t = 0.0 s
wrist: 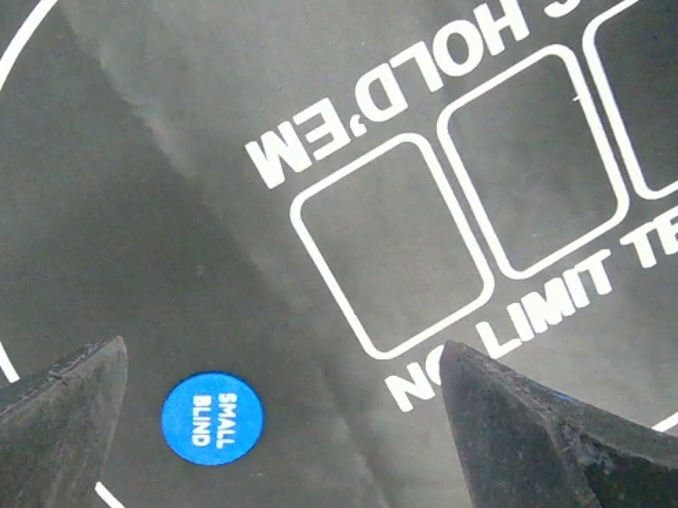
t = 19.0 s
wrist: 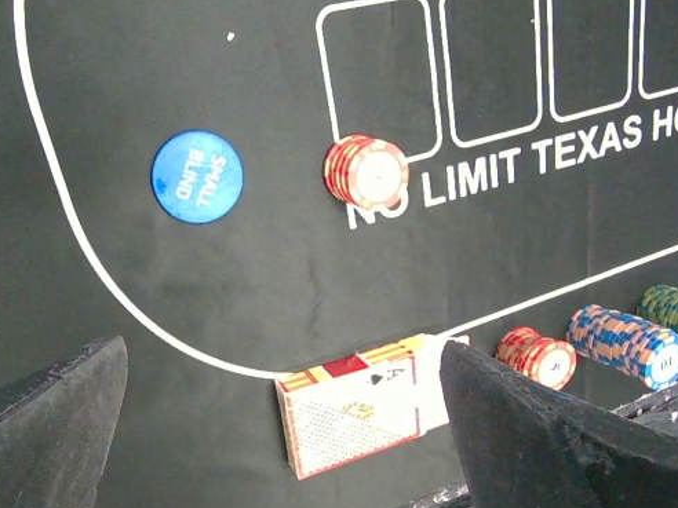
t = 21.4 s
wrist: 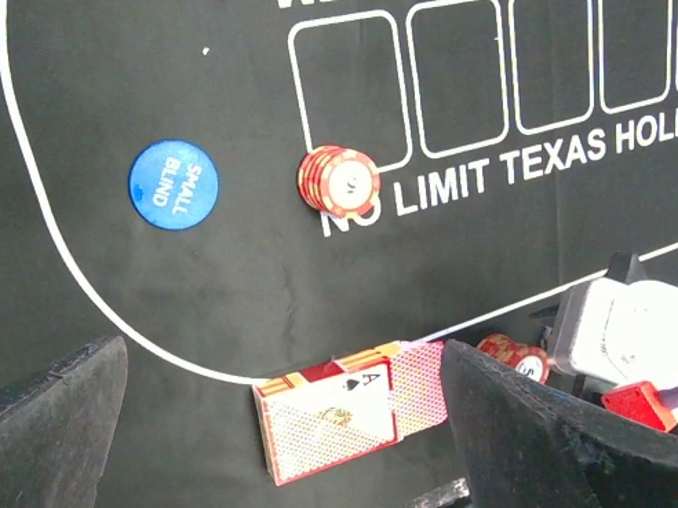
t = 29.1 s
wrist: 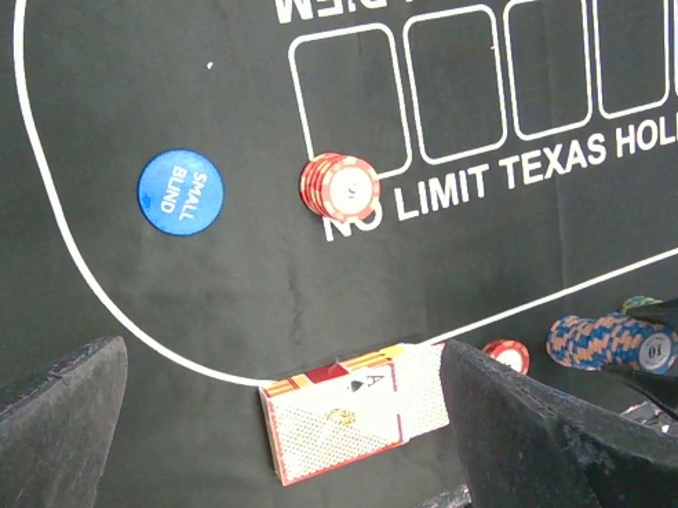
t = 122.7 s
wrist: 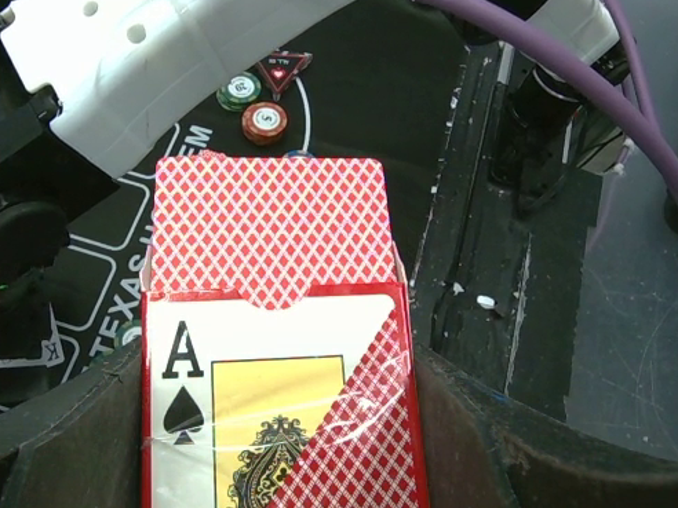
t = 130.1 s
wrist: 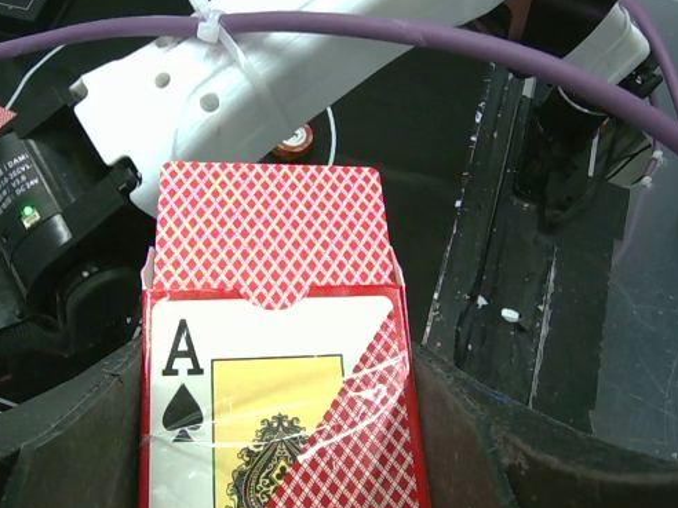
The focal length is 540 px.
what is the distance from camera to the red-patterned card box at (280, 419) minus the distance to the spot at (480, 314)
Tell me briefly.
Just about -39.5 cm.

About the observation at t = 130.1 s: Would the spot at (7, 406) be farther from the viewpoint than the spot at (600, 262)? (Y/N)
N

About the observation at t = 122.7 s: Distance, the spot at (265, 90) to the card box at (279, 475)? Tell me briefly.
Around 50.8 cm.

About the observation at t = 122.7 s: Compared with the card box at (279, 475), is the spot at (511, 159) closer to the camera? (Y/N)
N

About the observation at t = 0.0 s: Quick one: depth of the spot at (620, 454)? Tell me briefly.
Close to 7.5 cm.

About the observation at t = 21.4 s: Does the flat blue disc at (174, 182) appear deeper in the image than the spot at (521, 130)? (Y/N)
N

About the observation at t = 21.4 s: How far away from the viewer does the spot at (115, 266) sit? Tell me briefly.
Looks like 29.1 cm.

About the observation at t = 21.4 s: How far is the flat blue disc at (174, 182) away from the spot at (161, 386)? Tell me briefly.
Approximately 12.3 cm.

